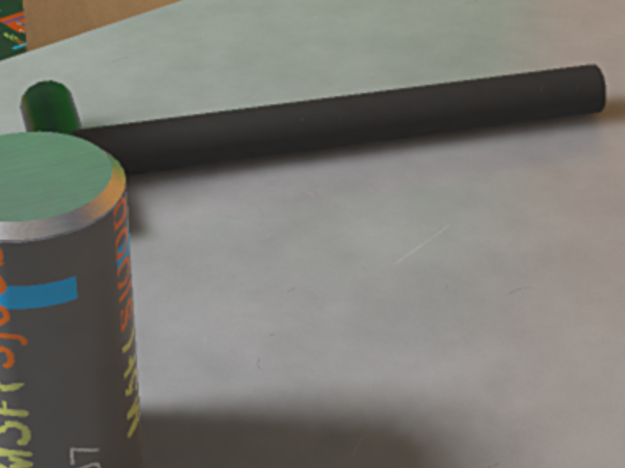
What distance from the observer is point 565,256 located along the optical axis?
70.2 cm

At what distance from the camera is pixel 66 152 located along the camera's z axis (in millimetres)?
529

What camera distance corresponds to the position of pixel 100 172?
519mm

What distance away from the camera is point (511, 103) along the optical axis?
30.91 inches

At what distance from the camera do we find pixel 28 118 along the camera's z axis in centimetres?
76.5
